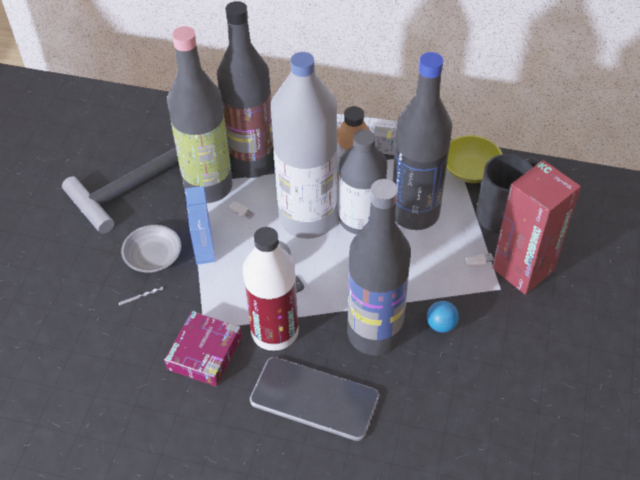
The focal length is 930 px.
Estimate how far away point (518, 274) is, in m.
1.305
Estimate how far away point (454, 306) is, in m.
1.270
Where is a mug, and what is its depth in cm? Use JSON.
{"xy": [496, 196], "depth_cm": 133.1}
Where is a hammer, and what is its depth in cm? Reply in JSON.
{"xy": [115, 189], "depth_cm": 142.2}
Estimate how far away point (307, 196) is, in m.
1.310
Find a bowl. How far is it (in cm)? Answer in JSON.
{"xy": [151, 248], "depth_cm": 137.5}
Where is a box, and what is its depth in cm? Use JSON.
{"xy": [534, 226], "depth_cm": 121.5}
